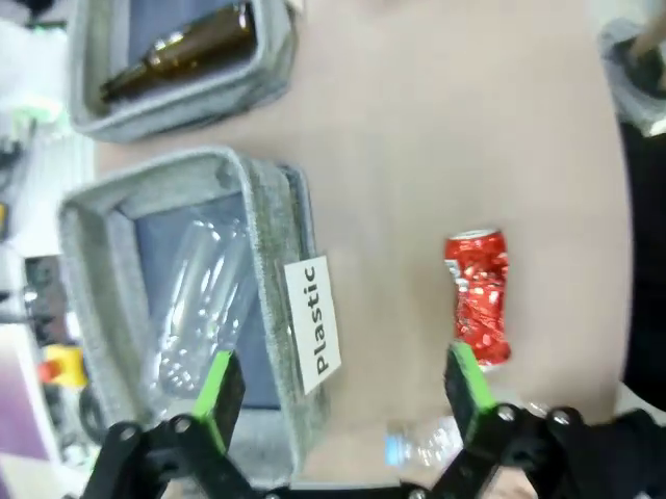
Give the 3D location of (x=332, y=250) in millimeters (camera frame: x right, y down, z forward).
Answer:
(-1, -8, 360)

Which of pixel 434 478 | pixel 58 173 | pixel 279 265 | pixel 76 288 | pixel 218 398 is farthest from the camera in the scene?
pixel 58 173

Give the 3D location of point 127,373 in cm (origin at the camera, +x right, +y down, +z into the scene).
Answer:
(-22.5, 12.7, 36.1)

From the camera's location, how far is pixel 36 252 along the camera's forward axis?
1.900 feet

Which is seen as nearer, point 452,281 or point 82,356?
point 452,281

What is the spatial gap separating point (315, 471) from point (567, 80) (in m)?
0.506

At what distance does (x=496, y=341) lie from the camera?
11.70 inches

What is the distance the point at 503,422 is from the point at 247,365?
31.9 centimetres

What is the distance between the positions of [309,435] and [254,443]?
84mm

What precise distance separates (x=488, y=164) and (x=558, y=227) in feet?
0.308

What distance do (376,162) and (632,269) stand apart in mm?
300

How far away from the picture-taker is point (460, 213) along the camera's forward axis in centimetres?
34.0

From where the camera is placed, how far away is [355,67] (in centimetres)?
34.3

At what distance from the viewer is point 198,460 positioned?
8.2 cm

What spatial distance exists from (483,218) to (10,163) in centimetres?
83.7

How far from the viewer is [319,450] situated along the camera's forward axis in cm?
38.0

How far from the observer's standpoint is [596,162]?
31.5 centimetres

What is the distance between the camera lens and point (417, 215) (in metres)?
0.346

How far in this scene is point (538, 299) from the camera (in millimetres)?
335

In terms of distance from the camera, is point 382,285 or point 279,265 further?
point 382,285

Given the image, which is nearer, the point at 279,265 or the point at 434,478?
the point at 279,265

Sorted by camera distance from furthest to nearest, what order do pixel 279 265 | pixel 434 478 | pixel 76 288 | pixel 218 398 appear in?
pixel 434 478 → pixel 76 288 → pixel 279 265 → pixel 218 398

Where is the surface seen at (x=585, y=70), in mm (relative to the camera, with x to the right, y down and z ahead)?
(270, -201, 307)
